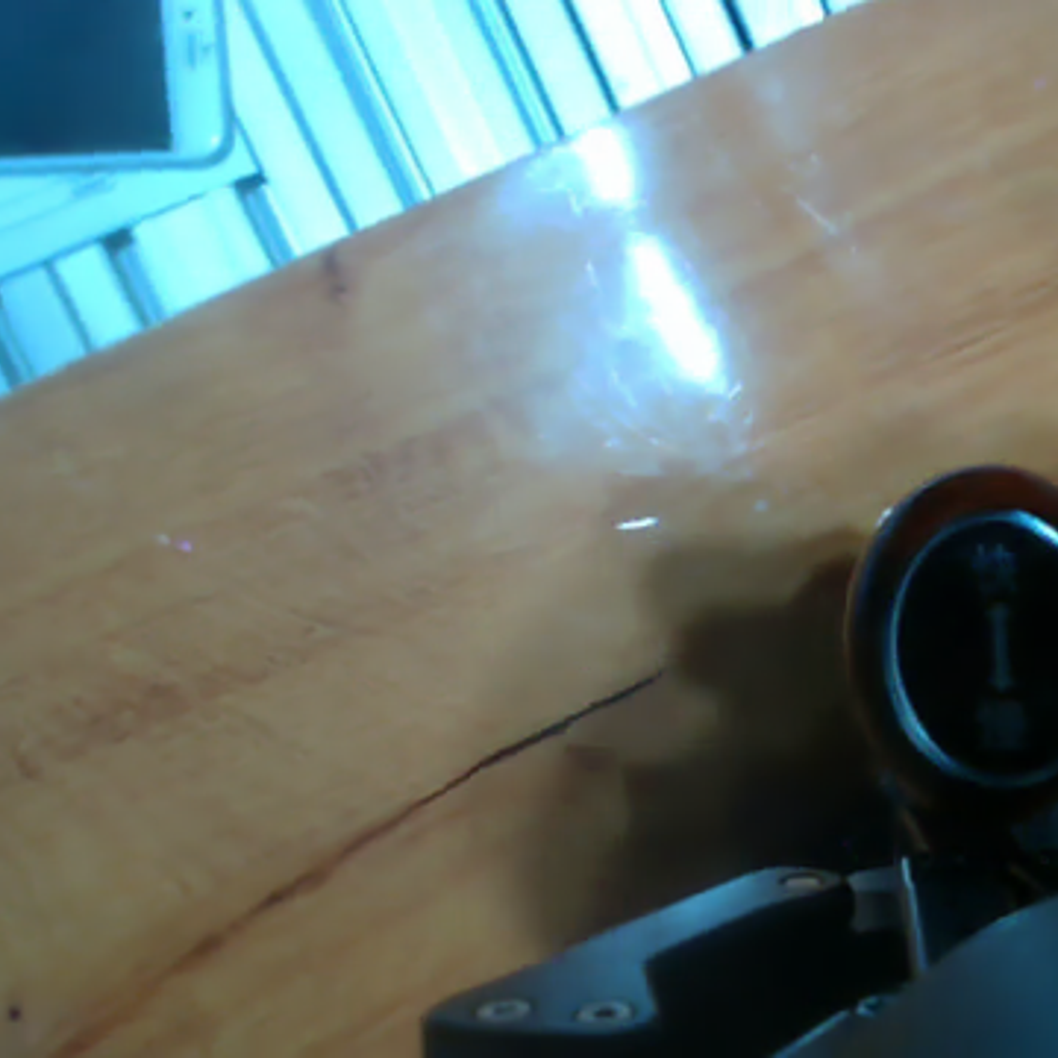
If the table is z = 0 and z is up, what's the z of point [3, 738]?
Its height is 0.0 inches.
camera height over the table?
The camera is at 16.8 inches.
